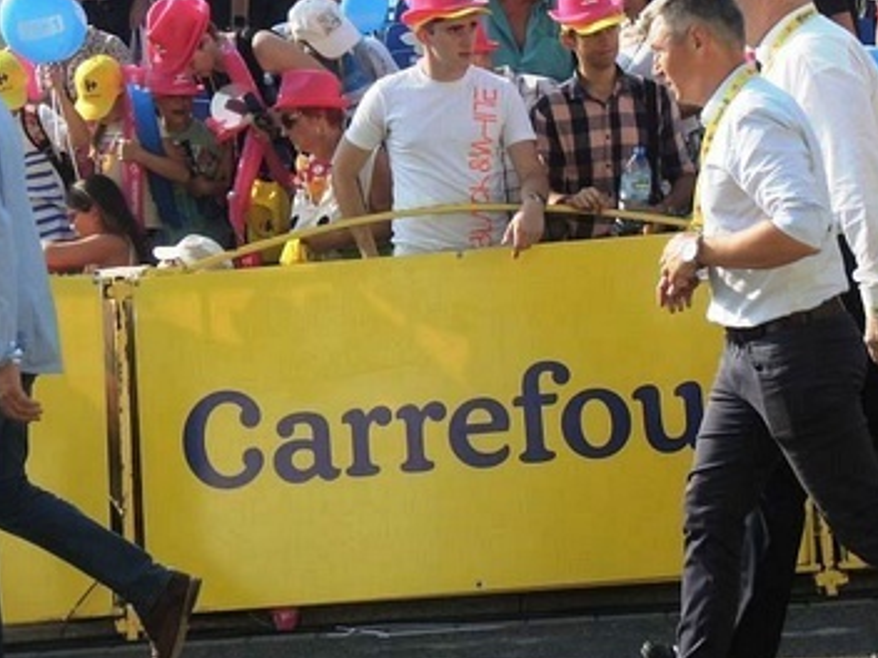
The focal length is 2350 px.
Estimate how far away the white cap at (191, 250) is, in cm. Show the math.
Edges: (152, 251), (226, 250)
Actual size ~ 24.3 cm
Size in the image = sqrt((226 - 152)**2 + (251 - 250)**2) = 74 px
Distance = focal length * actual size / size in the image = 2350 * 24.3 / 74 = 771.7 cm
